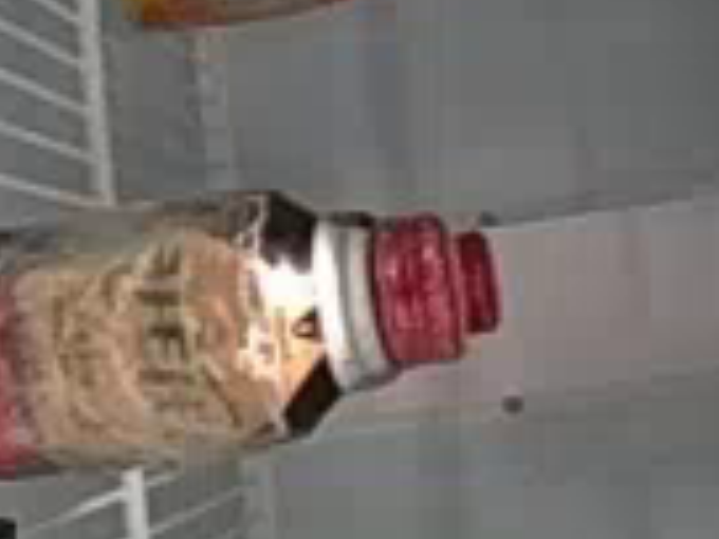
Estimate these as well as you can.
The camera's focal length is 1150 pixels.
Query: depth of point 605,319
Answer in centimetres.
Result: 54.8 centimetres from the camera.
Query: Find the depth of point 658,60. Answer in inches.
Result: The depth is 21.7 inches.
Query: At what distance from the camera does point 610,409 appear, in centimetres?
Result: 55.1 centimetres or so.
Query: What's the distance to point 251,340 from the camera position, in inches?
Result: It's about 10.8 inches away.
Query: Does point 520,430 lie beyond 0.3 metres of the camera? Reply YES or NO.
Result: YES.
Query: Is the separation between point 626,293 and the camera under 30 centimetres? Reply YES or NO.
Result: NO.
